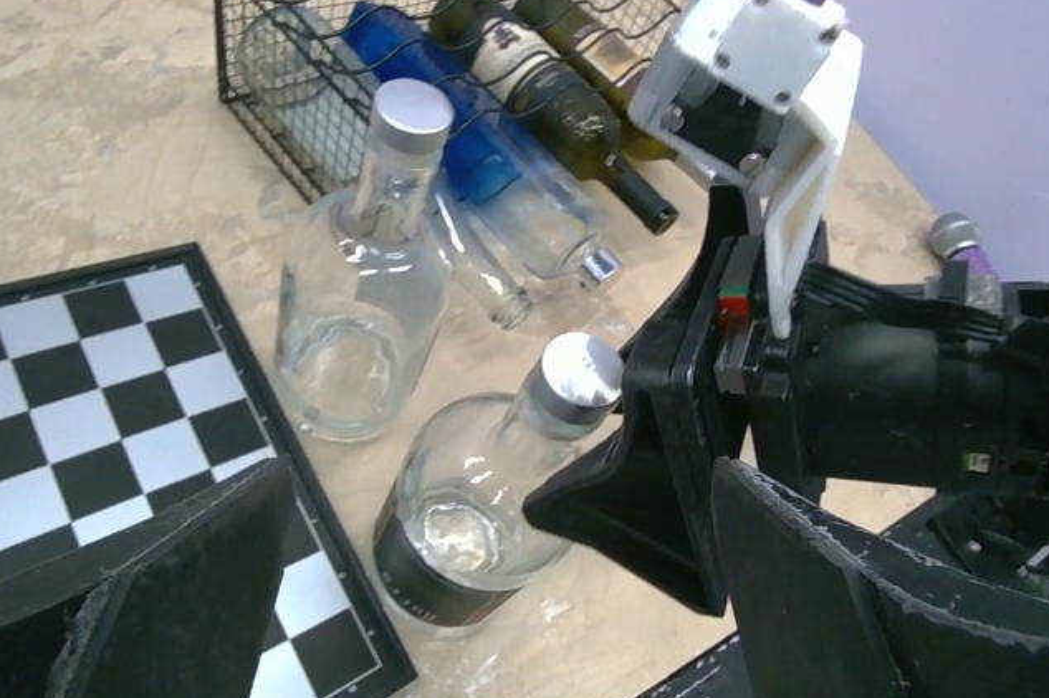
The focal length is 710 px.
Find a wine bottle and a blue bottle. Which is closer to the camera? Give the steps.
Wine bottle: at (594, 50), depth ≈ 67.4 cm
Blue bottle: at (507, 176), depth ≈ 54.8 cm
Depths: 54.8 < 67.4
Closer: blue bottle
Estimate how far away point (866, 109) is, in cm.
93.6
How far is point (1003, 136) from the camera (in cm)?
81.4
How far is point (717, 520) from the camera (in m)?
0.14
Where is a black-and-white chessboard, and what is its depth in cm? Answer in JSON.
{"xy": [48, 402], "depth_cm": 39.3}
